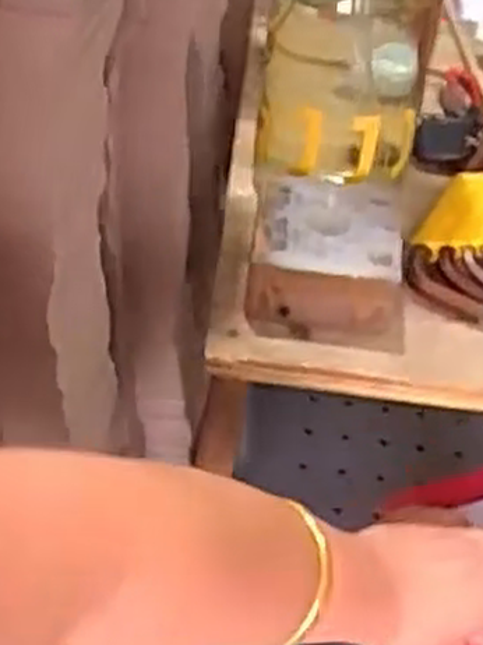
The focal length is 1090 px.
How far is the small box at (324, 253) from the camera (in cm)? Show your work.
Endpoints: (324, 179), (324, 343)
Real size ~ 8.2 cm
Size in pixels = 343 - 179 = 164 px
Depth = focal length * real size / size in pixels = 1090 * 8.2 / 164 = 54.5 cm
